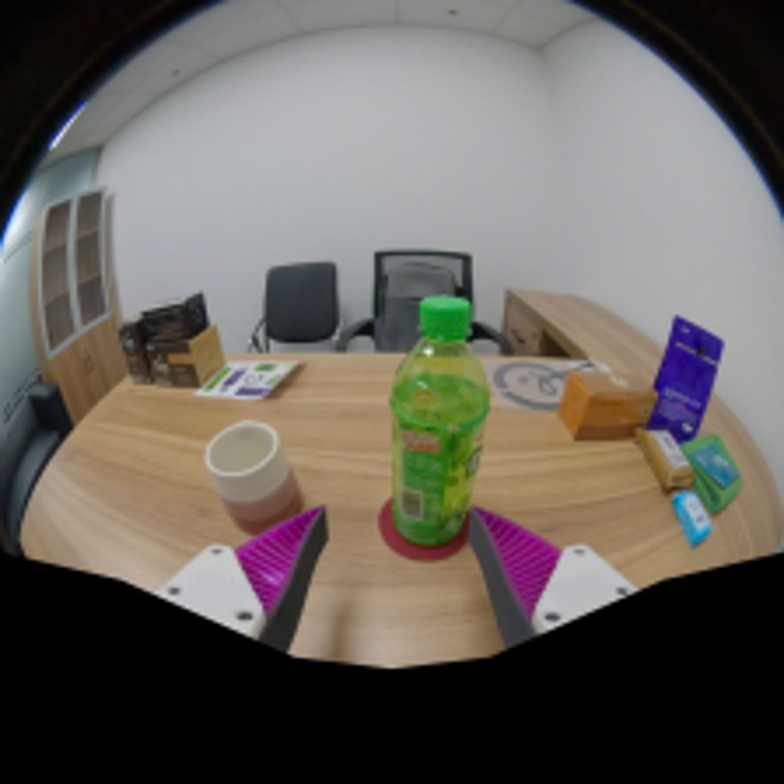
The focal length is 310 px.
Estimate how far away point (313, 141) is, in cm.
114.9
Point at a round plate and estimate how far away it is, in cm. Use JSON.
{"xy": [537, 379], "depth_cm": 50.9}
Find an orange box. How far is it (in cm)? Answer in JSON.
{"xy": [603, 407], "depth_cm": 33.5}
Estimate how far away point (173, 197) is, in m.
1.206
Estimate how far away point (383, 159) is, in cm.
121.7
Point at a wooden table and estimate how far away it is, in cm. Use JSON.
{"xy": [351, 439], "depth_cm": 37.8}
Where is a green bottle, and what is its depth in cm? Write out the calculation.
Pixel: (435, 435)
Edges: (393, 420), (484, 420)
Apparent size = 484 - 393 = 91 px
Actual size ≈ 5.4 cm
Distance from the camera = focal length · actual size / apparent size = 310 · 5.4 / 91 = 18.4 cm
